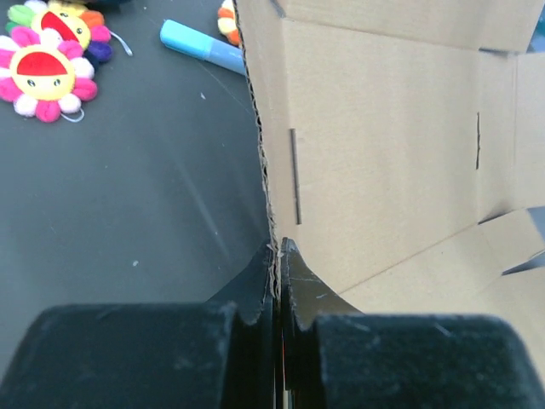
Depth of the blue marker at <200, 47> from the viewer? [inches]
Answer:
Approx. 12.0 inches.
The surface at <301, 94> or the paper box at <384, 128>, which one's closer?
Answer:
The surface at <301, 94>.
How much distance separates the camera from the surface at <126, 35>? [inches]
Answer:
Approx. 11.7 inches.
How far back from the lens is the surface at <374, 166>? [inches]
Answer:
Approx. 8.7 inches.
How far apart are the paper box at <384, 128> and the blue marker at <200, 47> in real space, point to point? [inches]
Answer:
Approx. 7.4 inches.
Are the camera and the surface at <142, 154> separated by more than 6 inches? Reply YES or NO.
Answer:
YES.
